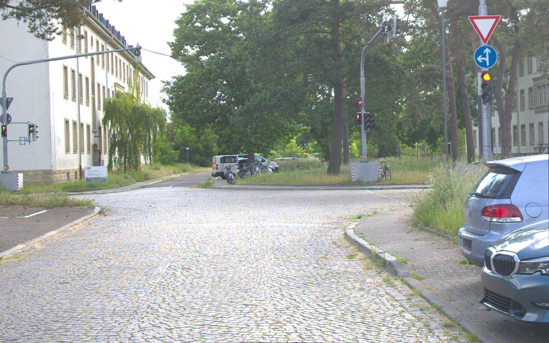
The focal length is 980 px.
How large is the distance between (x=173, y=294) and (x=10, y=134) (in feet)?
161

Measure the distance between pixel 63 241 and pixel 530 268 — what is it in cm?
1416

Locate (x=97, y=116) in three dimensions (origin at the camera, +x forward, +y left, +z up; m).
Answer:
(72.21, 12.93, 3.77)

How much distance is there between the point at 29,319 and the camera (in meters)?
9.61

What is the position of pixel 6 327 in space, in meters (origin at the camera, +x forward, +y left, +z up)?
(9.20, 2.50, -1.49)

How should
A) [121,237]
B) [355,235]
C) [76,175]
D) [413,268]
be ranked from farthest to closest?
[76,175]
[121,237]
[355,235]
[413,268]

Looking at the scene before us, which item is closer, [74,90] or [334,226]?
[334,226]

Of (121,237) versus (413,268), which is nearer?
(413,268)

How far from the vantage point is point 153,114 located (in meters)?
77.2

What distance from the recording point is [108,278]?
1271cm

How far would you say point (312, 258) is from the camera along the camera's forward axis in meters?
14.9

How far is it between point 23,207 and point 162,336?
22408mm

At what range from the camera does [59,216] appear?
27.0 m

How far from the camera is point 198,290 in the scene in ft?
37.2

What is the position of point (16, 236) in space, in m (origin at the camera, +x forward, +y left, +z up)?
(20.33, 5.32, -1.42)

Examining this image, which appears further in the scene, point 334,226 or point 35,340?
point 334,226

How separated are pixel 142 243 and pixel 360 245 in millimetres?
3968

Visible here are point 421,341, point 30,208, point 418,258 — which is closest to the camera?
point 421,341

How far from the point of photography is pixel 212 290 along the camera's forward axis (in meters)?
11.4

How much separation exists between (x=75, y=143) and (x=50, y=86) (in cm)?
649

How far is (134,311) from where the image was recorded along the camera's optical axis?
983cm

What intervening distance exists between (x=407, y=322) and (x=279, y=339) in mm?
1632

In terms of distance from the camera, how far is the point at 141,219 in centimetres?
2518
